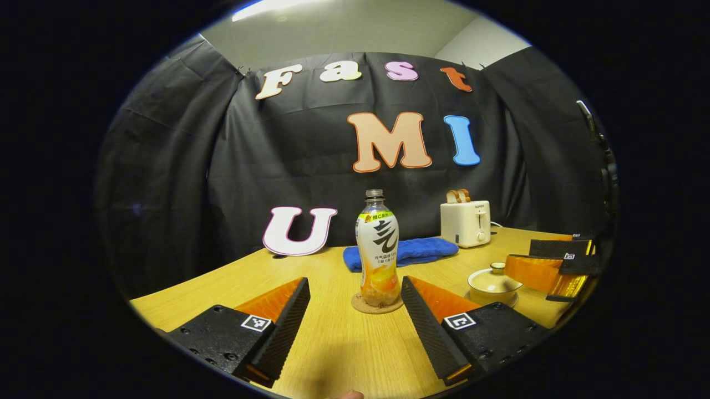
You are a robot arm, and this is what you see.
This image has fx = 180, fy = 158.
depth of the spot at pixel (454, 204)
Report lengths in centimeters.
Looking through the camera, the spot at pixel (454, 204) is about 46 cm away.
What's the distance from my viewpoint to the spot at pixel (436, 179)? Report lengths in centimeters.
The camera is separated from the spot at pixel (436, 179) by 69 cm.
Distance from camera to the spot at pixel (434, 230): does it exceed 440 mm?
Yep.
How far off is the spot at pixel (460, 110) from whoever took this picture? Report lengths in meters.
The spot at pixel (460, 110) sits 0.71 m from the camera.
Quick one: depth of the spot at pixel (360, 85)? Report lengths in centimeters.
Measured from the camera, the spot at pixel (360, 85) is 72 cm away.
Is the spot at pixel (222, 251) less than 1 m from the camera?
Yep.
